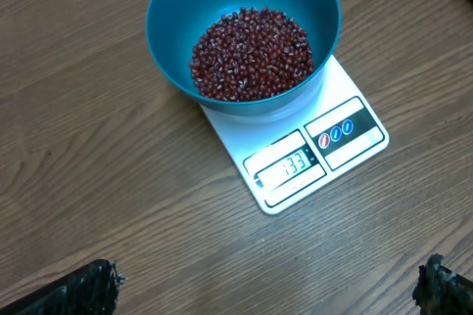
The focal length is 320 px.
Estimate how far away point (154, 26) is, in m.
0.275
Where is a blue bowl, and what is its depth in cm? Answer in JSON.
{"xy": [184, 9], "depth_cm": 30.9}
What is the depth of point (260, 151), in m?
0.324
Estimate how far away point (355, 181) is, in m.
0.333
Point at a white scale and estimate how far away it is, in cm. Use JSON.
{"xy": [295, 146], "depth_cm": 32.5}
